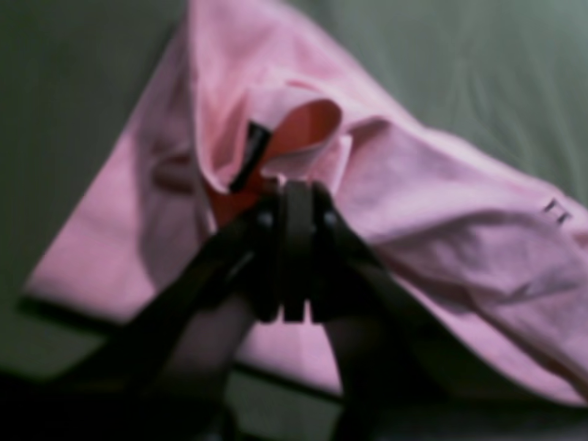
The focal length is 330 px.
- the point at (x=500, y=84) distance to camera: 0.242 m.
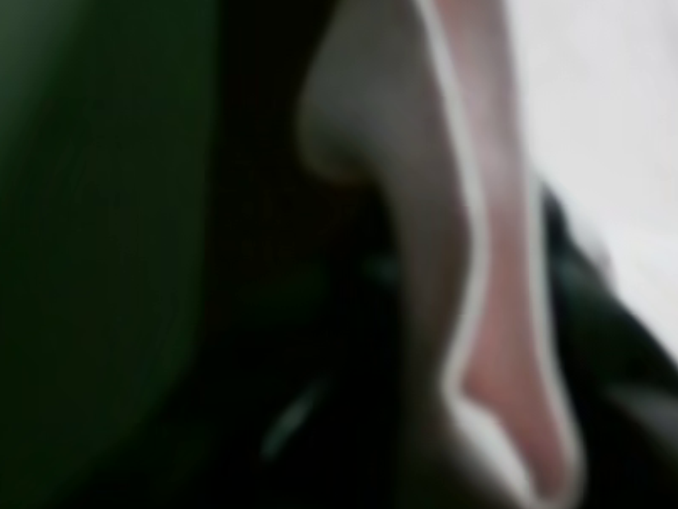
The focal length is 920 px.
- the point at (x=247, y=60) distance to camera: 0.196 m.
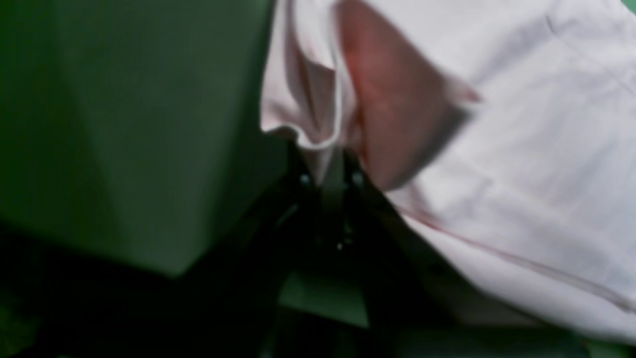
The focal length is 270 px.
- the point at (x=265, y=169) distance to camera: 0.183 m.
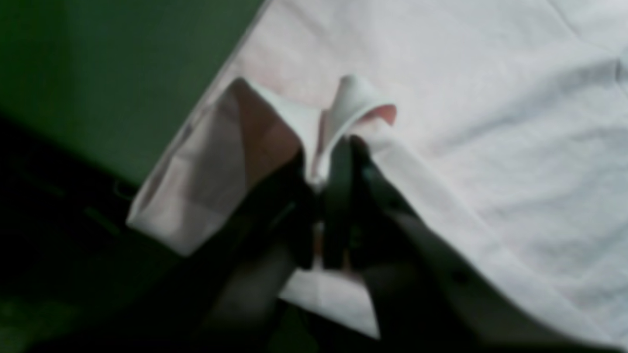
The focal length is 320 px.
- the point at (x=323, y=155) distance to camera: 0.103 m.
